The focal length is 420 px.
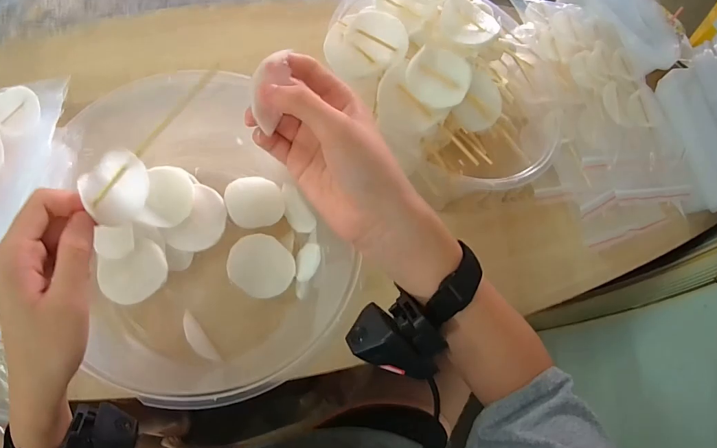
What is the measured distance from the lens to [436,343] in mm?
269

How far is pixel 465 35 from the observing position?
0.32 metres

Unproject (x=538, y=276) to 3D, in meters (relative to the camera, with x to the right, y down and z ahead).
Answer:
(0.198, 0.059, 0.431)

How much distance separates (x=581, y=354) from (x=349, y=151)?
85.6 centimetres

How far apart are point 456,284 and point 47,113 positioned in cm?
38.3

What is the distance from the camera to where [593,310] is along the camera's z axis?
31.11 inches

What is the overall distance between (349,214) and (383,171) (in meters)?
0.03

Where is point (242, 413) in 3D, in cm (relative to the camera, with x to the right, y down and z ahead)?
(-25.4, 44.9, 89.3)

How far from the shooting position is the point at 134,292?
30.9 centimetres

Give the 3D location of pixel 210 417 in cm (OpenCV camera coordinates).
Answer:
(-30.9, 43.7, 82.8)

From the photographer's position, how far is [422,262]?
0.867 ft

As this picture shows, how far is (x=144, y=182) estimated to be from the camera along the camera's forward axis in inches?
7.94

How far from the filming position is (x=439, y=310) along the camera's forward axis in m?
0.27

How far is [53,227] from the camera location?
0.18m

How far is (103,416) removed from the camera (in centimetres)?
21.8

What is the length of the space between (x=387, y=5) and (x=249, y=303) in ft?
0.92

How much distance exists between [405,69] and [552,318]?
2.411 feet
